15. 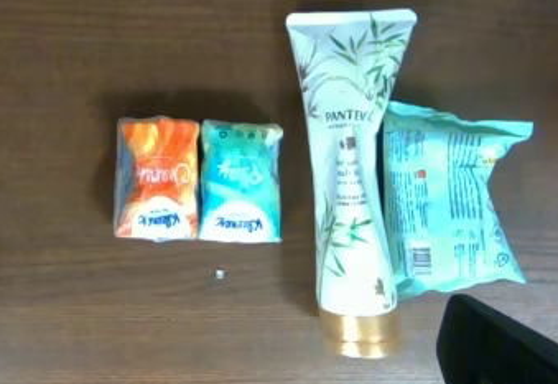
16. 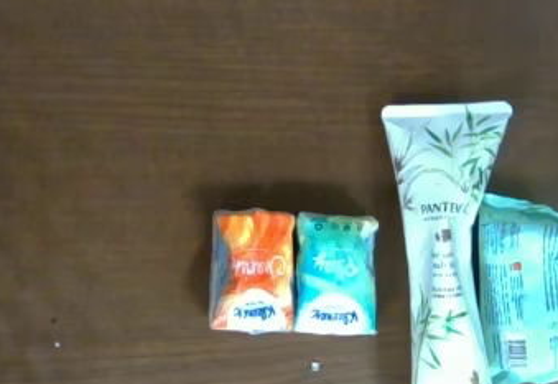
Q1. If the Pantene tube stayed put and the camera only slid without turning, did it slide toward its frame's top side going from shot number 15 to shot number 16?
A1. yes

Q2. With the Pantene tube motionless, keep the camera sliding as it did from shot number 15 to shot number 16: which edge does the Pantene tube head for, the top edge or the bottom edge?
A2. the bottom edge

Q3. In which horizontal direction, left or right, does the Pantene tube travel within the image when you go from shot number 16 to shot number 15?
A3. left

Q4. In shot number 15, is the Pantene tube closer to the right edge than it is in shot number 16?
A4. no

